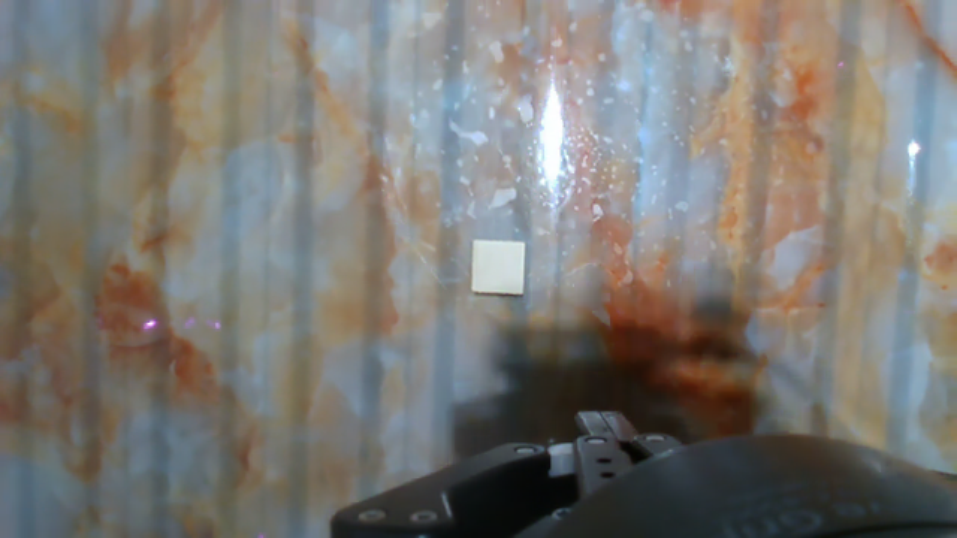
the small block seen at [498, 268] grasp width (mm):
30
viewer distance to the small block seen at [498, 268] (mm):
384
